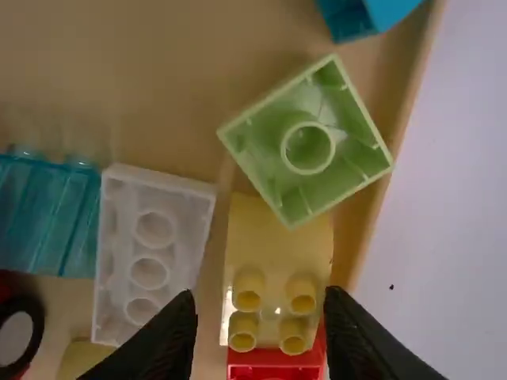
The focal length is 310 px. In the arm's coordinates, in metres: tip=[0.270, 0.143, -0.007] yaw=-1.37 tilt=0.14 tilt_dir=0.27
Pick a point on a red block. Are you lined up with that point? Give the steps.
Red block: pixel (278, 365)
Going straight down, the gripper lands at: (261, 305)
Gap right in the image: about 0.005 m
Gap up in the image: about -0.020 m
Image right, in the arm's axes = (cos(yaw), sin(yaw)) = (cos(-1.37), sin(-1.37)) = (0.199, -0.980)
Image up, in the arm's axes = (-sin(yaw), cos(yaw)) = (0.980, 0.199)
Move = gap right * image right + gap up * image up = 0.005 * (0.199, -0.980) + (-0.020) * (0.980, 0.199) = (-0.019, -0.009) m
New position = tip + move = (0.270, 0.143) + (-0.019, -0.009) = (0.251, 0.134) m
Distance to move = sqrt((-0.019)^2 + (-0.009)^2) = 0.021 m
Lined up (within 0.02 m)? 0.021 >= 0.02, so no
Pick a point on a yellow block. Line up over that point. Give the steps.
Yellow block: pixel (278, 237)
Going straight down, the gripper lands at: (261, 305)
Gap right in the image: about 0.005 m
Gap up in the image: about 0.023 m
Image right, in the arm's axes = (cos(yaw), sin(yaw)) = (cos(-1.37), sin(-1.37)) = (0.199, -0.980)
Image up, in the arm's axes = (-sin(yaw), cos(yaw)) = (0.980, 0.199)
Move = gap right * image right + gap up * image up = 0.005 * (0.199, -0.980) + 0.023 * (0.980, 0.199) = (0.024, 0.000) m
New position = tip + move = (0.270, 0.143) + (0.024, 0.000) = (0.294, 0.143) m
Distance to move = sqrt(0.024^2 + 0.000^2) = 0.024 m
Lined up before the move (within 0.02 m)? 0.024 >= 0.02, so no
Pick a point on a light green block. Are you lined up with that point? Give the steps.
Light green block: pixel (348, 127)
Going straight down, the gripper lands at: (261, 305)
Gap right in the image: about 0.022 m
Gap up in the image: about 0.054 m
Image right, in the arm's axes = (cos(yaw), sin(yaw)) = (cos(-1.37), sin(-1.37)) = (0.199, -0.980)
Image up, in the arm's axes = (-sin(yaw), cos(yaw)) = (0.980, 0.199)
Move = gap right * image right + gap up * image up = 0.022 * (0.199, -0.980) + 0.054 * (0.980, 0.199) = (0.057, -0.011) m
New position = tip + move = (0.270, 0.143) + (0.057, -0.011) = (0.327, 0.132) m
Distance to move = sqrt(0.057^2 + (-0.011)^2) = 0.058 m
Lined up (within 0.02 m)? 0.058 >= 0.02, so no
